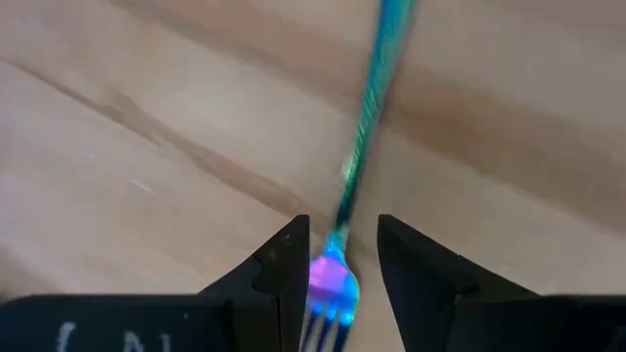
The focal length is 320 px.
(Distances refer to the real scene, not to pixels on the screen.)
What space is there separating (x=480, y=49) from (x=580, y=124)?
0.124 feet

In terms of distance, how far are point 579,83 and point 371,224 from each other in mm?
78

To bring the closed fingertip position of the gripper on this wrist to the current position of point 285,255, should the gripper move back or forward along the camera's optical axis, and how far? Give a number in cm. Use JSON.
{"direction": "back", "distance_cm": 3.4}

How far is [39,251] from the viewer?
18.3cm

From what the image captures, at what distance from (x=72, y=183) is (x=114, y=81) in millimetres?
62

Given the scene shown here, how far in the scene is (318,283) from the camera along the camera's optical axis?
0.428ft

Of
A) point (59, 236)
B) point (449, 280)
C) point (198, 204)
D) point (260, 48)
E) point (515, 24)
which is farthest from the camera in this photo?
point (59, 236)

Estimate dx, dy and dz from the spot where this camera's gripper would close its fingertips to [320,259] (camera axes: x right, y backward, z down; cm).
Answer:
(-0.8, -1.9, 1.3)

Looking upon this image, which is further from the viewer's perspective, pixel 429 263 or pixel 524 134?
pixel 524 134

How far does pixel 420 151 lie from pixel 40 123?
0.630ft

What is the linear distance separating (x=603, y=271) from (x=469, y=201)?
4.5cm

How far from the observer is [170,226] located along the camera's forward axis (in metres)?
0.150

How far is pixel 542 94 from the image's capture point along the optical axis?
0.097 m

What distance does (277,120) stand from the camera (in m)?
0.125

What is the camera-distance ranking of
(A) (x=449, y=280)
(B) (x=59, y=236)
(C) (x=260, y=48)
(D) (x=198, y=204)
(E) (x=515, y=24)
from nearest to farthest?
(A) (x=449, y=280), (E) (x=515, y=24), (C) (x=260, y=48), (D) (x=198, y=204), (B) (x=59, y=236)

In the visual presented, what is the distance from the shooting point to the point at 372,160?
116mm

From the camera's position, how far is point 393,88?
110 millimetres

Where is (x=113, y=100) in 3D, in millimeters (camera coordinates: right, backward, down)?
(-95, -149, -38)

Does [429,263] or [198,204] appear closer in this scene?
[429,263]

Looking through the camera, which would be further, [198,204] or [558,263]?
[198,204]

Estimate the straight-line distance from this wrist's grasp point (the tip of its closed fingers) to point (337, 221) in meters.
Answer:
0.014

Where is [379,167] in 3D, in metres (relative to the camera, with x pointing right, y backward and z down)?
(0.023, -0.116, -0.004)

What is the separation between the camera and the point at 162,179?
0.147 m

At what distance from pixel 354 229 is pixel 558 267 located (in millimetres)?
68

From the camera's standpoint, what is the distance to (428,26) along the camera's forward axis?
104mm

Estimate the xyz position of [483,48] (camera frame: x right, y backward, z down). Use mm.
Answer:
(54, -100, -42)

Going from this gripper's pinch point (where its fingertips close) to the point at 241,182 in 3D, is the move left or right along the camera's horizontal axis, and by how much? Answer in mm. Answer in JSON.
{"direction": "left", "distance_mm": 42}
